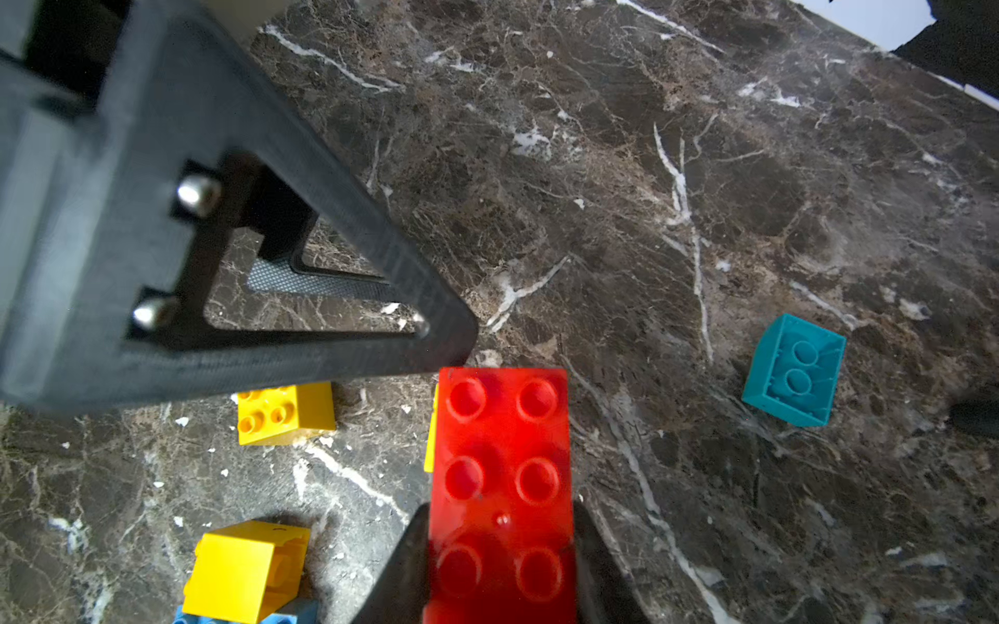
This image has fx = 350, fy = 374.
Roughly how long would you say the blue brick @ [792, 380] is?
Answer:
Judging from the image, the blue brick @ [792, 380] is about 2.0 inches long.
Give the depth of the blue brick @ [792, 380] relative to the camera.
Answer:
Measured from the camera, the blue brick @ [792, 380] is 7.4 inches away.
